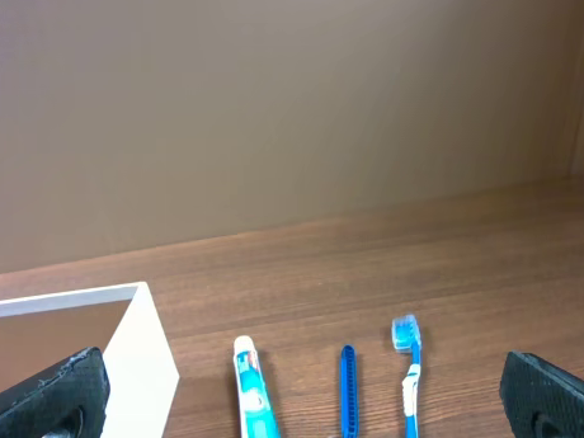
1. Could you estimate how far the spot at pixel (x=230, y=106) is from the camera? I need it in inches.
around 21.8 inches
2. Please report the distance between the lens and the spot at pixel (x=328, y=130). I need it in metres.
around 0.586 metres
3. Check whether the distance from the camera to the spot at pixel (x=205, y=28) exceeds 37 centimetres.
yep
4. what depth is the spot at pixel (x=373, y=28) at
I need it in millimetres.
around 535 millimetres
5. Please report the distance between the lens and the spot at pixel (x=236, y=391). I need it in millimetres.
around 346 millimetres
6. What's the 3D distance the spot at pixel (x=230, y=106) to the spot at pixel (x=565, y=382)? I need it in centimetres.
around 53.2 centimetres
